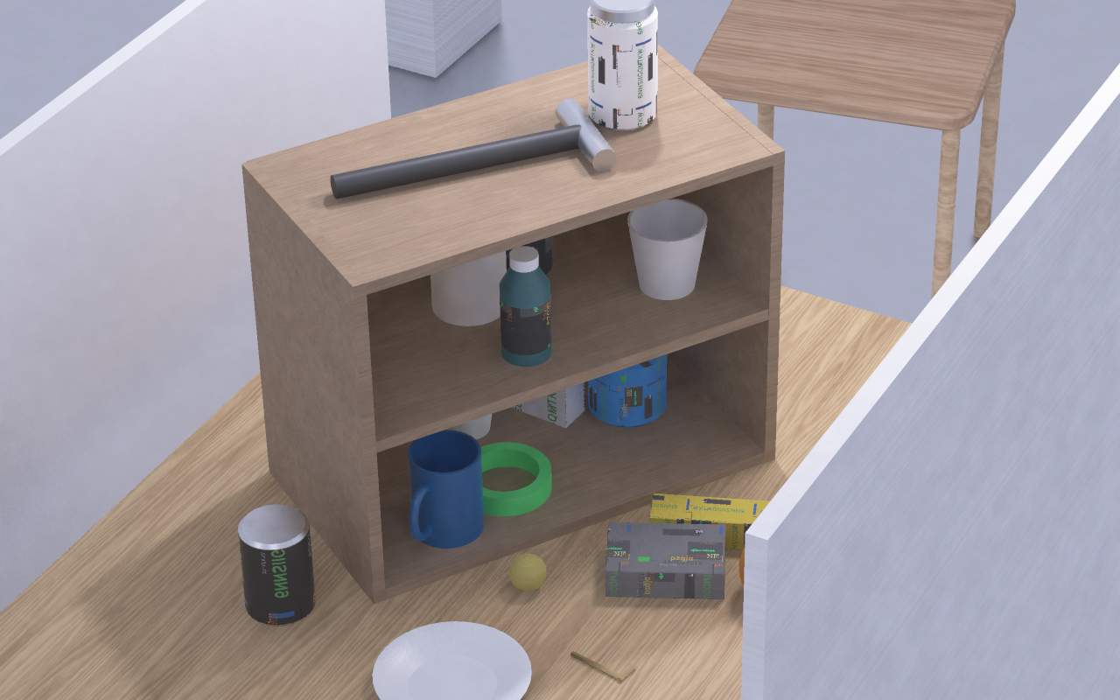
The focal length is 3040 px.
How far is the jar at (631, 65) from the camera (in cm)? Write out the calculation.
True span: about 7.1 cm
Edge pixels: (588, 65), (656, 65)
Span in pixels = 656 - 588 = 68 px
Distance from the camera = focal length * true span / span in pixels = 3040 * 7.1 / 68 = 317.4 cm
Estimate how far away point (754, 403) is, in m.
3.369
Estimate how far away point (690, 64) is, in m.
5.618
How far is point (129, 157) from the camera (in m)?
3.358
